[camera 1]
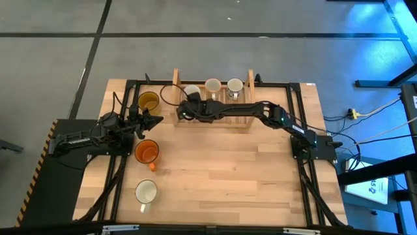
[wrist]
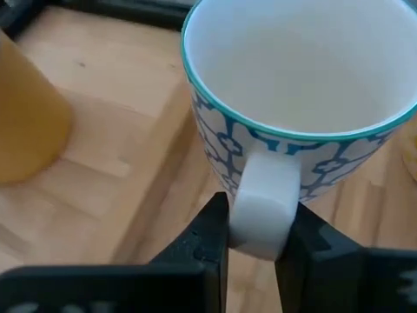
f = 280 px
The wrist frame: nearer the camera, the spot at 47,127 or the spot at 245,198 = The spot at 245,198.
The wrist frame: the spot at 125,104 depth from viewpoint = 26 centimetres.
